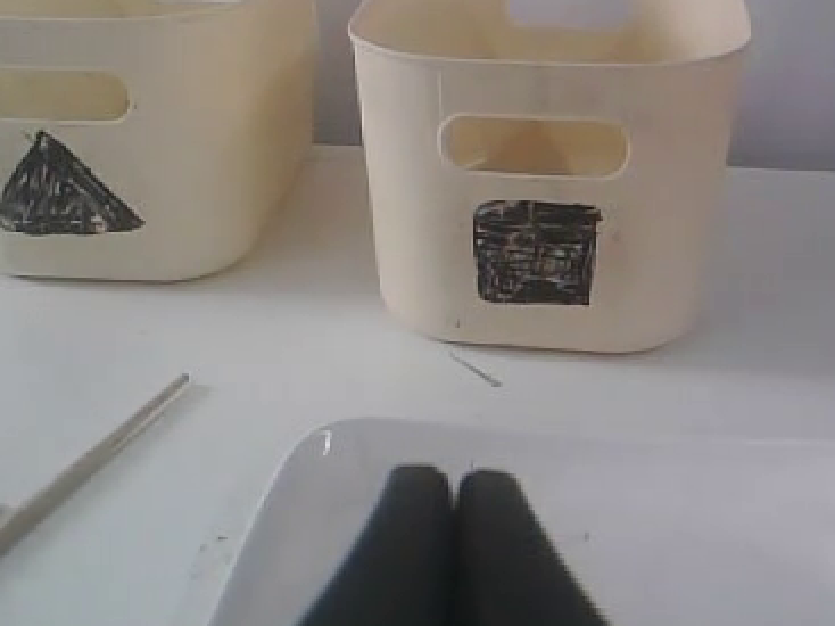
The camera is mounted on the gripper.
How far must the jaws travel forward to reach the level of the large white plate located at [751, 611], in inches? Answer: 8.2in
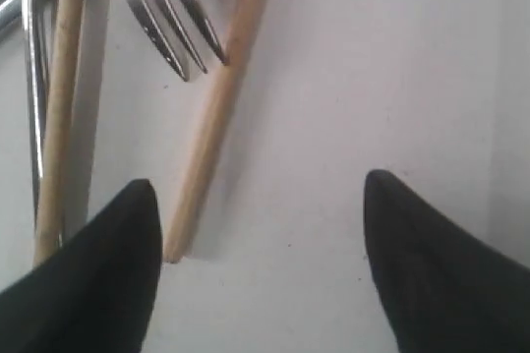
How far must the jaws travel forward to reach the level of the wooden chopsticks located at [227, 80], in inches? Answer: 2.3in
